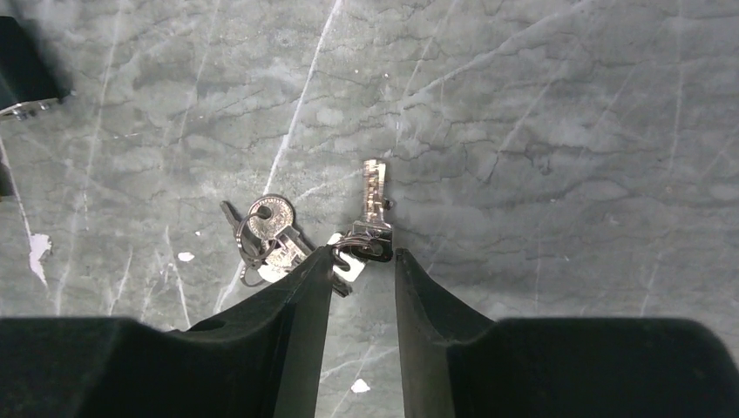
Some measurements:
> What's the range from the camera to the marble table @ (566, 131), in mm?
132 millimeters.
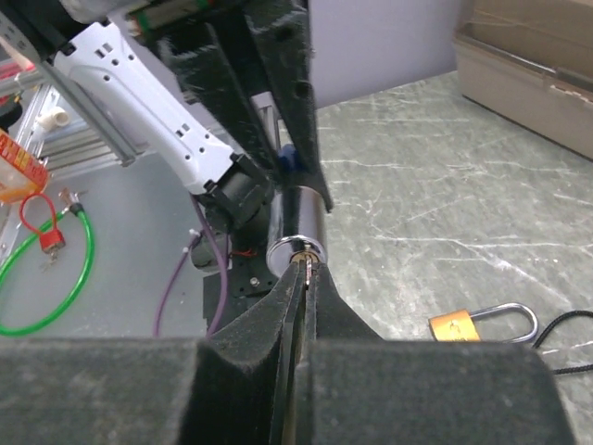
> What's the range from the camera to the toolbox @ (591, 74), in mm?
453 millimeters.
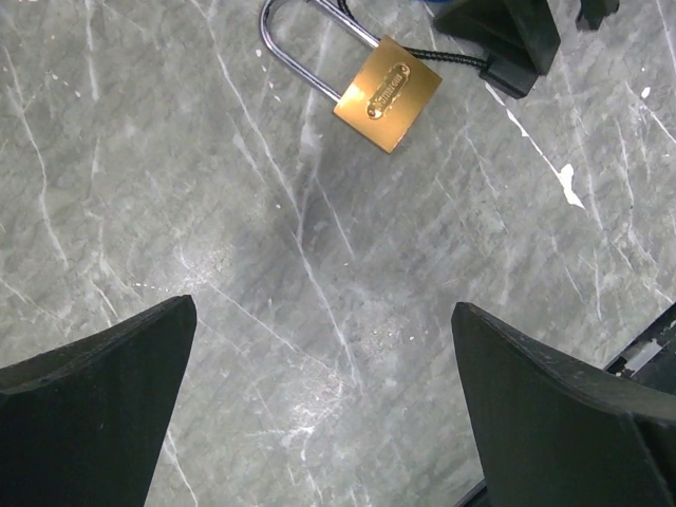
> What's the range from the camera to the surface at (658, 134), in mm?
316 millimeters.
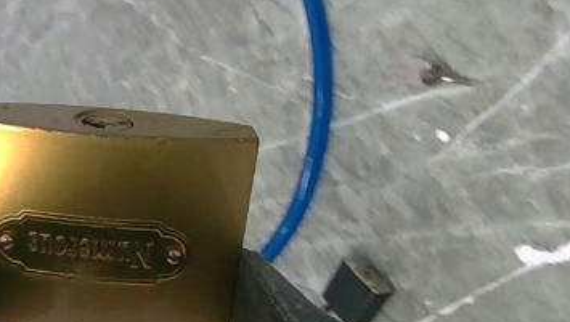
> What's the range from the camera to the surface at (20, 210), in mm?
123 millimeters.
